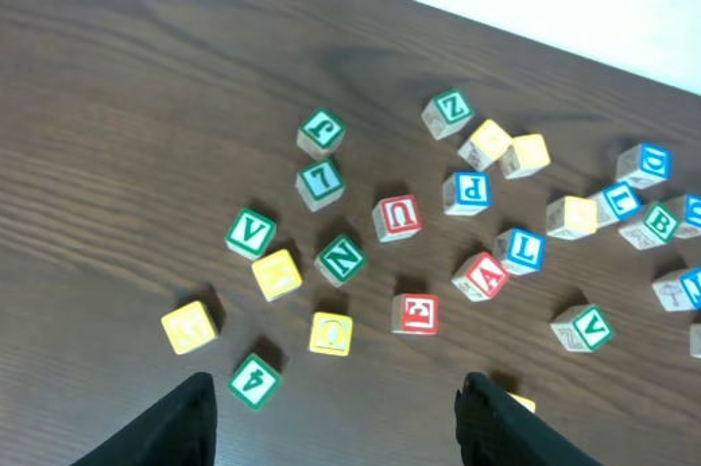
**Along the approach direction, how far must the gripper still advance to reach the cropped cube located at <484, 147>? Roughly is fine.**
31 centimeters in the pointing direction.

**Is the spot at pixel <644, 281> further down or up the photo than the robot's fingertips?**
In the photo, the spot at pixel <644, 281> appears further up.

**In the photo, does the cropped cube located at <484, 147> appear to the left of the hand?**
no

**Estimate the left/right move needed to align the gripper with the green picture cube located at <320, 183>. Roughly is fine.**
About 1 centimeter to the left, I think.

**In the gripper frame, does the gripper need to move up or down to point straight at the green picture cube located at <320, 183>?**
The gripper should go down.

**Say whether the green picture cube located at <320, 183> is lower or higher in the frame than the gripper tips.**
In the frame, the green picture cube located at <320, 183> appears higher than the gripper tips.

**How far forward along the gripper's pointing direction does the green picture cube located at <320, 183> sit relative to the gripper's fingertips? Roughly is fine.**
Around 27 centimeters to go.

